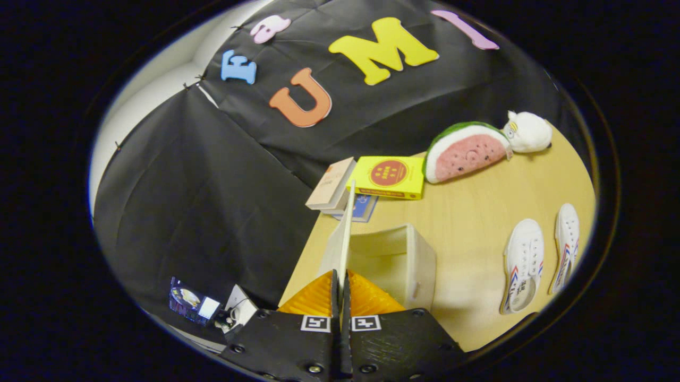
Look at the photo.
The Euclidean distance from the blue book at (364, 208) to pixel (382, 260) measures 24.6 centimetres.
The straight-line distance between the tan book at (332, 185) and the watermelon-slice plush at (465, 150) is 48.5 centimetres.
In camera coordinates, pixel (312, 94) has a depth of 66.9 centimetres.
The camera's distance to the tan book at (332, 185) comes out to 65.8 centimetres.
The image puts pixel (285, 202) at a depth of 105.6 centimetres.
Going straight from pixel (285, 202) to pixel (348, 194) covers 57.7 centimetres.
